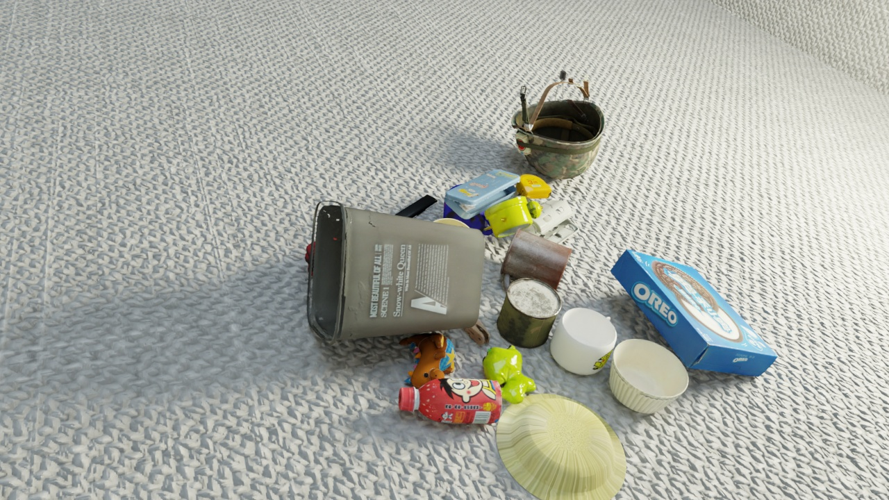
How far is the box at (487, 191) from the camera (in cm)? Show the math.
Endpoints: (450, 209), (517, 174)
Physical span ≈ 14.2 cm
Apparent span = √((517 - 450)² + (209 - 174)²) = 76 px
Focal length ≈ 640 px
Depth = focal length · physical span / apparent span = 640 · 14.2 / 76 = 119.6 cm
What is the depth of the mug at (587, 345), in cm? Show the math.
Endpoints: (596, 311), (569, 371)
Physical span ≈ 10.6 cm
Apparent span = √((596 - 569)² + (371 - 311)²) = 66 px
Depth = focal length · physical span / apparent span = 640 · 10.6 / 66 = 102.8 cm
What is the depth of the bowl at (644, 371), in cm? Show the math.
Endpoints: (609, 378), (689, 378)
Physical span ≈ 12.2 cm
Apparent span = 689 - 609 = 80 px
Depth = focal length · physical span / apparent span = 640 · 12.2 / 80 = 97.6 cm
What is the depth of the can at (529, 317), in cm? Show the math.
Endpoints: (541, 281), (513, 345)
Physical span ≈ 11.3 cm
Apparent span = √((541 - 513)² + (345 - 281)²) = 70 px
Depth = focal length · physical span / apparent span = 640 · 11.3 / 70 = 103.3 cm
